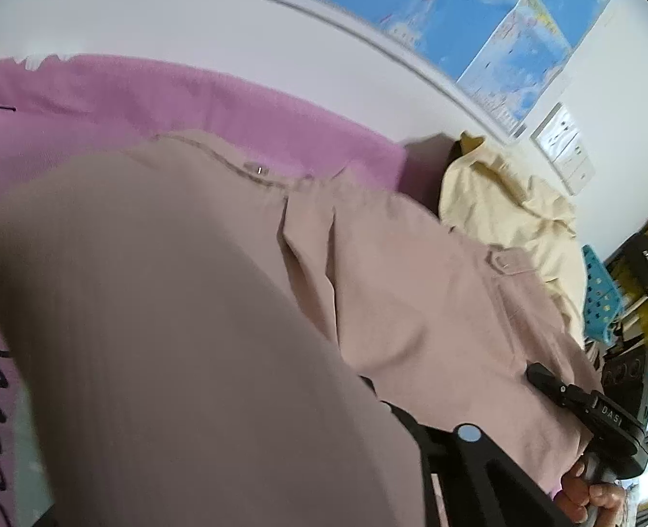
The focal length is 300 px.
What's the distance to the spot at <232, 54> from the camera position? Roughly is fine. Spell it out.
Two hundred thirty-three millimetres.
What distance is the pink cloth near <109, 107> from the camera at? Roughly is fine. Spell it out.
Two hundred fourteen millimetres.
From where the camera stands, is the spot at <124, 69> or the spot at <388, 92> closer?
The spot at <124, 69>.
